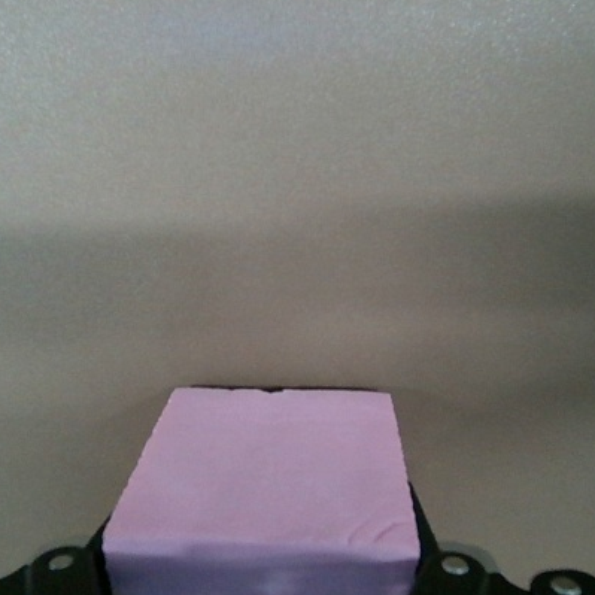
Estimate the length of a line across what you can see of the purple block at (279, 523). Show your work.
Actual size ≈ 6.4 cm
Endpoints: (109, 523), (415, 523)
Apparent size = 415 - 109 = 306 px
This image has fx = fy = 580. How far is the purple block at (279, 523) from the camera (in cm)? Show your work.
Distance from the camera = focal length * actual size / apparent size = 580 * 6.4 / 306 = 12.1 cm
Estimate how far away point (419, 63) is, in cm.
14.7
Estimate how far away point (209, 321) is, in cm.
16.3
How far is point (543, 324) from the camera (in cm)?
16.7
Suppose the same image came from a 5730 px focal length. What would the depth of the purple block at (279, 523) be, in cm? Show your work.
Distance from the camera = focal length * actual size / apparent size = 5730 * 6.4 / 306 = 119.8 cm
